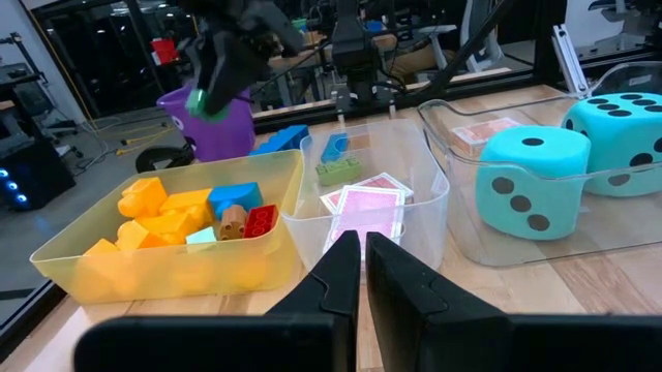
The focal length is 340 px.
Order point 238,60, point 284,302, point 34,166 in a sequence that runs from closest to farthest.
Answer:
point 284,302, point 238,60, point 34,166

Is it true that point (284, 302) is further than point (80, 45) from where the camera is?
No

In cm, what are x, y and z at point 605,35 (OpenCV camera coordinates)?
(277.8, -156.8, 337.7)

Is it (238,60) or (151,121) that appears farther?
(151,121)

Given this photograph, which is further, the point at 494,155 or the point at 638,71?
the point at 638,71

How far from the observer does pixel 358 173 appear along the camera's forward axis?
1.561 ft

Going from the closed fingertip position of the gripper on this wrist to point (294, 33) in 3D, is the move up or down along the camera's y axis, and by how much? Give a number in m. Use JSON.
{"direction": "up", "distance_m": 0.165}

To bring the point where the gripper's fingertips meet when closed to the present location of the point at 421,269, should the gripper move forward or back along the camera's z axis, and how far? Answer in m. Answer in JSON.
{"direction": "back", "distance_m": 0.032}

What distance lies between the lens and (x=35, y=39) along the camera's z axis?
13.047 feet

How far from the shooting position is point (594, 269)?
265 mm

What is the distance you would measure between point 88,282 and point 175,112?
1.085 ft

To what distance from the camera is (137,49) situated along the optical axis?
4.388 metres

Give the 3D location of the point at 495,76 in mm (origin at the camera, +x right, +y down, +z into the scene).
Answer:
(353, -243, 720)

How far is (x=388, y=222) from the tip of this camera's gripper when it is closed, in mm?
155

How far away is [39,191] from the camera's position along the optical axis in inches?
117.41

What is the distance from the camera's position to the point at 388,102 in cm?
68.5

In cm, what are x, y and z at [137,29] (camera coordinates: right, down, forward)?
(-246.7, -201.4, 417.0)

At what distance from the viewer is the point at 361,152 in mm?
491

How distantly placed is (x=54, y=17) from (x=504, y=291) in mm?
5595

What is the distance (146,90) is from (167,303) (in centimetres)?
513.9

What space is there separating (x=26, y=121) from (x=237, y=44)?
13.818ft

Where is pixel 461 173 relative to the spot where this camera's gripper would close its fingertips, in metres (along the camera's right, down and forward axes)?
(0.088, -0.031, 0.146)

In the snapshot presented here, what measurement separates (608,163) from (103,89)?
5.476m

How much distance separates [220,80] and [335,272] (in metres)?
0.308

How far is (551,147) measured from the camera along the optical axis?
0.932 ft

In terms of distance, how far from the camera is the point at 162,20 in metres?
4.232

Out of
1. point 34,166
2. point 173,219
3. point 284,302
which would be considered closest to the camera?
point 284,302
